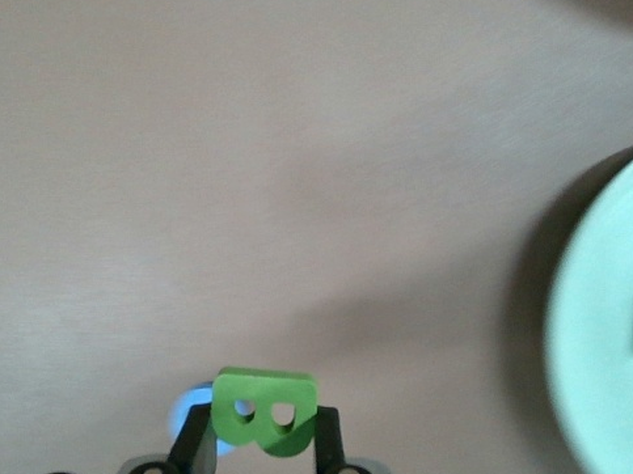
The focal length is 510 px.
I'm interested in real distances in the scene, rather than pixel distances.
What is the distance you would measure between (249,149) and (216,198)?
0.027 meters

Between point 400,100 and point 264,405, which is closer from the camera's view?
point 264,405

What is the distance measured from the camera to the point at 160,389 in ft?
0.764

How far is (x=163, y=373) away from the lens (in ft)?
0.764

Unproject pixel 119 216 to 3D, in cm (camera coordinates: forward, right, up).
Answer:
(23.2, -9.1, 0.9)

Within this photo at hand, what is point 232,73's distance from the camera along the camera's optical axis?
0.770ft

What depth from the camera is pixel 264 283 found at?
23.5 cm

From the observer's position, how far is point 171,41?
0.233 m

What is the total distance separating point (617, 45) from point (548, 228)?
0.090m

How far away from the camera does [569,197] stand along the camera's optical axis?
0.241m

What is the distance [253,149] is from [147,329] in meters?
0.097

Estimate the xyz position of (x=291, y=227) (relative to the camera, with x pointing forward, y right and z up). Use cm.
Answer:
(23.5, -1.2, 0.4)

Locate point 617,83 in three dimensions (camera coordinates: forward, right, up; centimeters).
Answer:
(24.2, 13.9, 7.1)

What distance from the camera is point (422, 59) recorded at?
238mm

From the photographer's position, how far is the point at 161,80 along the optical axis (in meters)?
0.233

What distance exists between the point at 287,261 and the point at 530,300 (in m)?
0.115

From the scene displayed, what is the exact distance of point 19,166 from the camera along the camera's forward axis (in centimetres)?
23.0

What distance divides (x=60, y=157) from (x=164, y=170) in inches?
1.91

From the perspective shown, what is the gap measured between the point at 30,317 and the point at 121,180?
0.255 ft

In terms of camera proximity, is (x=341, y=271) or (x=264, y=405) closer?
(x=264, y=405)
